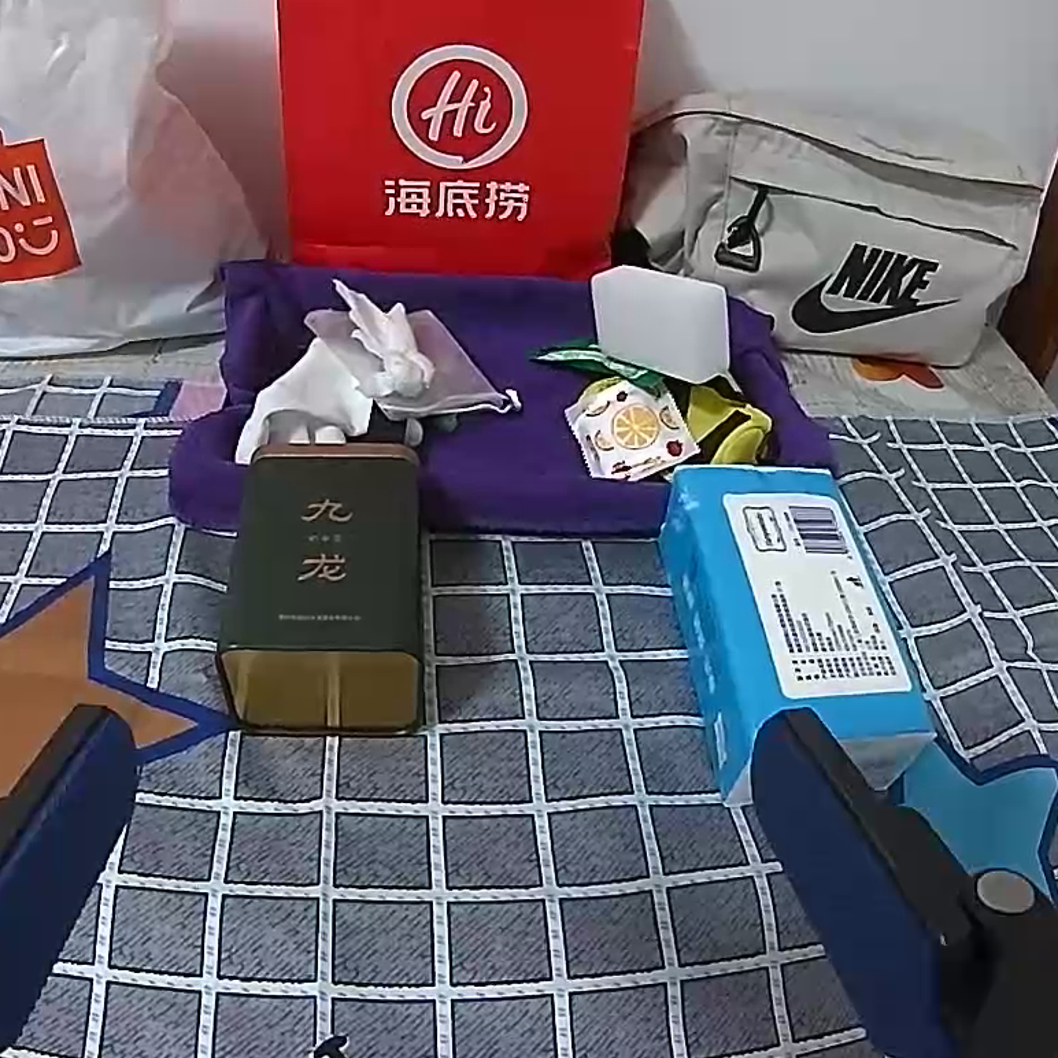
From a fixed spot the same distance from both, which of the dark green tin at (x=322, y=592) or the white Miniso bag at (x=18, y=126) would need less zoom to fill the frame?
(1) the dark green tin (2) the white Miniso bag
(2) the white Miniso bag
If you pull the dark green tin at (x=322, y=592) toward the centre of the photo, on which side of it are you, left or right?
(1) left (2) right
(2) right
